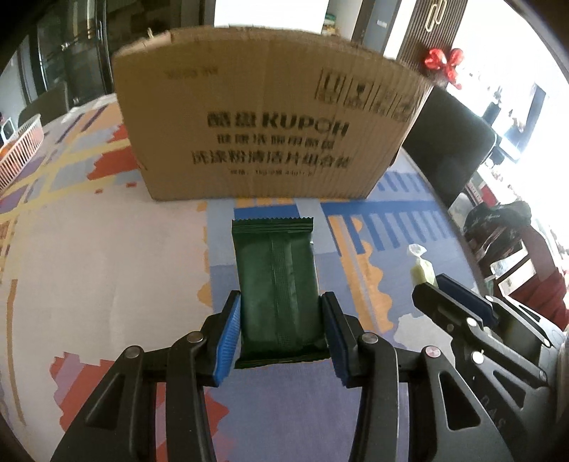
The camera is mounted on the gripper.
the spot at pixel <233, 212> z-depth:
19.8 cm
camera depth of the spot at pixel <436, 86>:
43.4 cm
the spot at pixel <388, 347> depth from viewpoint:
6.9 cm
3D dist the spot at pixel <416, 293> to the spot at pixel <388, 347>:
6.9 cm
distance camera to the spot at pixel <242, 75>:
10.1 cm
